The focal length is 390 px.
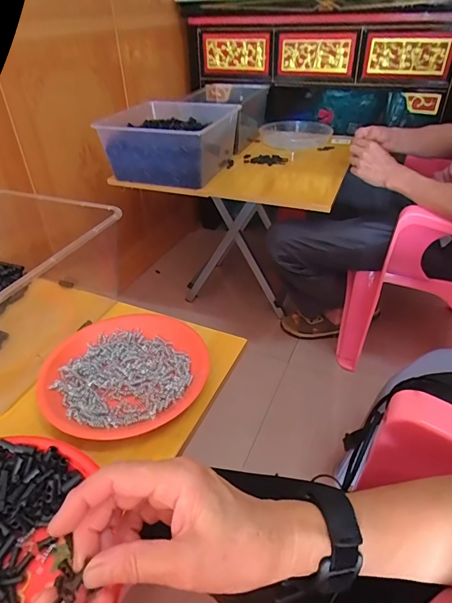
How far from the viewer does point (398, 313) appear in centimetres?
132.5

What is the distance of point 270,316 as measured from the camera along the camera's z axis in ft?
4.559

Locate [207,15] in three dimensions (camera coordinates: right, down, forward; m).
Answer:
(-0.064, -0.994, 1.368)

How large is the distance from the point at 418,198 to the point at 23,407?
0.852m

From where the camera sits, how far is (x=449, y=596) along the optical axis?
291 millimetres

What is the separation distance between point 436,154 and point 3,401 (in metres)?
1.356

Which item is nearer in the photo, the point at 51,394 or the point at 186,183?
the point at 51,394

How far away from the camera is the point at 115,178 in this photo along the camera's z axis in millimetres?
1053

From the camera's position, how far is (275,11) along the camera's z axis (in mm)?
1269

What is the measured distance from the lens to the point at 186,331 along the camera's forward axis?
525mm

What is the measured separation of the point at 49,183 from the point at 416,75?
1.209 m

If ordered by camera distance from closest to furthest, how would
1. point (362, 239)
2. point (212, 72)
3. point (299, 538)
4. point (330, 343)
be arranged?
point (299, 538) < point (362, 239) < point (330, 343) < point (212, 72)

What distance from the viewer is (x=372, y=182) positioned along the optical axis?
3.188 feet

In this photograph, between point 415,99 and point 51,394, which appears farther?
point 415,99

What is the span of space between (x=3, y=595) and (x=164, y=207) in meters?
1.392

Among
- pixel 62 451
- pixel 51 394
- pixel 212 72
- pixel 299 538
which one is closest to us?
pixel 299 538

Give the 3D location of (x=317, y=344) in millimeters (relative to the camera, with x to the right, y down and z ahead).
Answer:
(293, 138, 1266)

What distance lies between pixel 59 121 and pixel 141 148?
0.301m

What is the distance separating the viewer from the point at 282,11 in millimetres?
1249

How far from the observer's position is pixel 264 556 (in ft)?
0.753

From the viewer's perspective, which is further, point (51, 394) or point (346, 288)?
point (346, 288)

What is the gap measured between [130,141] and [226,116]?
31.2 centimetres

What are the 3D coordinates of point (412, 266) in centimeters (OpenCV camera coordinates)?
(46.2, -8.7, 97.9)
